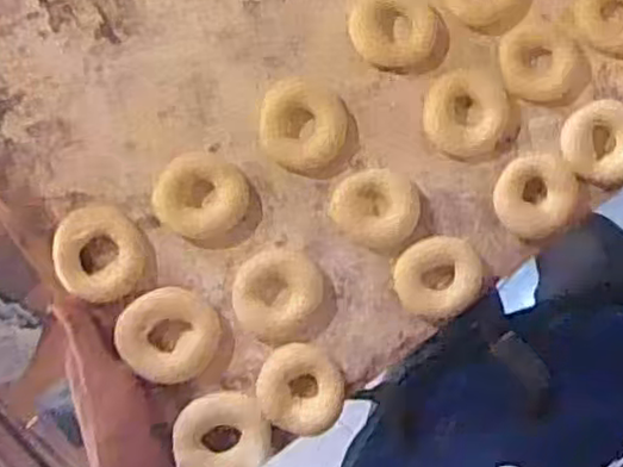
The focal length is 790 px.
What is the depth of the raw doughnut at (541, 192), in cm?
63.3
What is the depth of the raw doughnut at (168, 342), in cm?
60.3
